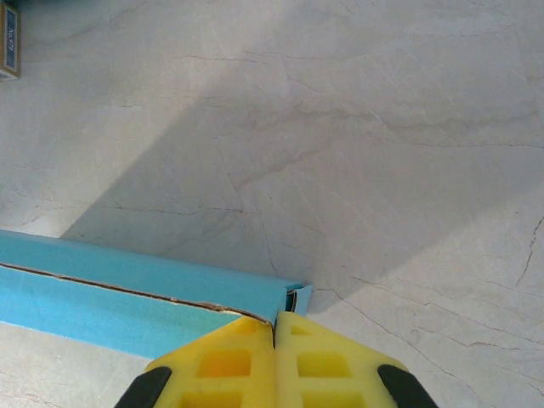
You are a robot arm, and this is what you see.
> Which direction and how far sideways to align the fingertips with the box at (103, 297)? No need to be exact.
2 inches to the left
